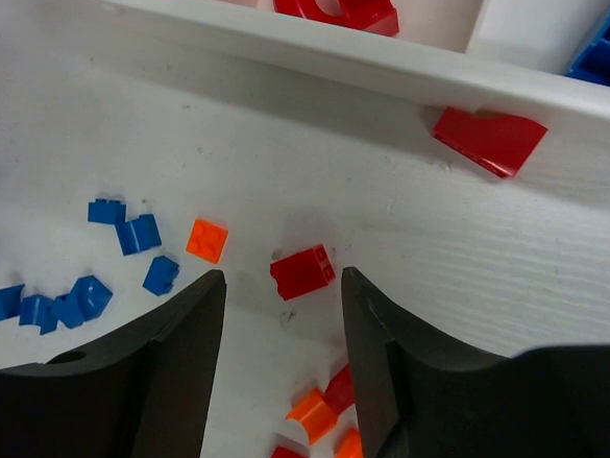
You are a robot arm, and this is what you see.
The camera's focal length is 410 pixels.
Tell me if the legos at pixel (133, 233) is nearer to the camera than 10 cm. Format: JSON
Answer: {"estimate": false}
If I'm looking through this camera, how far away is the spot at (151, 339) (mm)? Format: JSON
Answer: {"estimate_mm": 84}
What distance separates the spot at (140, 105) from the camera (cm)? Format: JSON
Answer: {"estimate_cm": 19.1}
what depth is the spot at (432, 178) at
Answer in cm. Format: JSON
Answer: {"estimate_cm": 16.0}
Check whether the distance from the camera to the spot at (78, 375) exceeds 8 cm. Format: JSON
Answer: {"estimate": false}
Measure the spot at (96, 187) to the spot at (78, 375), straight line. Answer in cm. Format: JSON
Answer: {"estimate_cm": 16.8}
